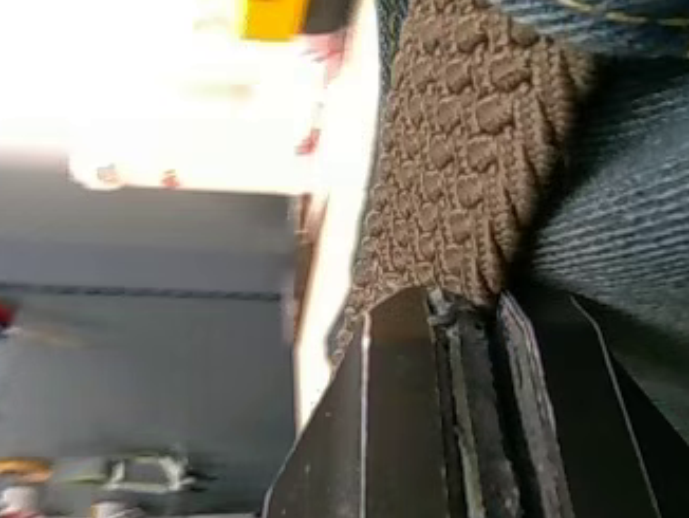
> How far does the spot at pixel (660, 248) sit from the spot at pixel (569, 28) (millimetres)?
about 22 millimetres
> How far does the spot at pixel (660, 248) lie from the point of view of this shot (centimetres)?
about 7.7 centimetres
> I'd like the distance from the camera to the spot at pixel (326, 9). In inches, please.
about 23.2 inches
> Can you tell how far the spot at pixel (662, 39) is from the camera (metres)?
about 0.068 metres
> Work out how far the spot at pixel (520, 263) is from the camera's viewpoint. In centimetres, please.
about 8.8 centimetres
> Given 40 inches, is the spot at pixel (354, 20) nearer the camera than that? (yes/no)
yes
